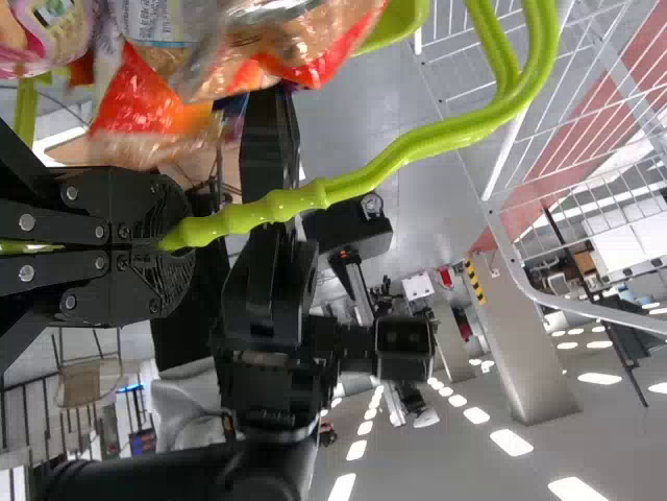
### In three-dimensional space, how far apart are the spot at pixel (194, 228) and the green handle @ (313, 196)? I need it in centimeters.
roughly 5.4 centimeters

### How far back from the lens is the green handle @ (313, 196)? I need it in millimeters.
Looks like 153 millimeters.

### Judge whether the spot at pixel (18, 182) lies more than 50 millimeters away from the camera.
Yep

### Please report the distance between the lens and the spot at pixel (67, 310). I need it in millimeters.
Depth: 126 millimeters.

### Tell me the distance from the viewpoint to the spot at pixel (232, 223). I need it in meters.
That's 0.154 meters.

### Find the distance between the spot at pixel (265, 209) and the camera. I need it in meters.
The depth is 0.156 meters.

